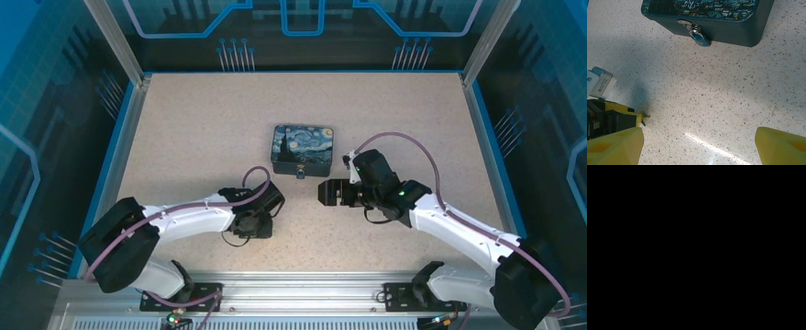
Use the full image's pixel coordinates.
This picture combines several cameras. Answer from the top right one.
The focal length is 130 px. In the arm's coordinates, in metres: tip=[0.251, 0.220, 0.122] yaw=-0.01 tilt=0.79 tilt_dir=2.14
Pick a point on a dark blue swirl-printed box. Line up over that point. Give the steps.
Dark blue swirl-printed box: at (730, 24)
Going straight down, the gripper lands at: (736, 120)
Error right in the image ≈ 0.017 m (measured parallel to the ground, though from here the point appears left of the landing spot)
Error up in the image ≈ 0.101 m
Image right, in the arm's axes = (cos(yaw), sin(yaw)) = (cos(-0.01), sin(-0.01)) = (1.000, -0.010)
Image up, in the arm's axes = (-sin(yaw), cos(yaw)) = (0.010, 1.000)
Move = error right · image right + error up · image up = 0.017 · (1.000, -0.010) + 0.101 · (0.010, 1.000) = (0.018, 0.101) m
Target = tip + move = (0.251, 0.220) + (0.018, 0.101) = (0.269, 0.321) m
Length of the move = √(0.018² + 0.101²) = 0.103 m
Lined up before the move (within 0.02 m)? 0.103 ≥ 0.02, so no
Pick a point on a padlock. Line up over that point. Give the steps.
Padlock: at (699, 37)
Going straight down, the gripper lands at: (736, 120)
Error right in the image ≈ -0.042 m
Error up in the image ≈ 0.123 m
Image right, in the arm's axes = (cos(yaw), sin(yaw)) = (cos(-0.01), sin(-0.01)) = (1.000, -0.010)
Image up, in the arm's axes = (-sin(yaw), cos(yaw)) = (0.010, 1.000)
Move = error right · image right + error up · image up = -0.042 · (1.000, -0.010) + 0.123 · (0.010, 1.000) = (-0.041, 0.123) m
Target = tip + move = (0.251, 0.220) + (-0.041, 0.123) = (0.210, 0.343) m
Length of the move = √((-0.041)² + 0.123²) = 0.130 m
Lined up before the move (within 0.02 m)? 0.130 ≥ 0.02, so no
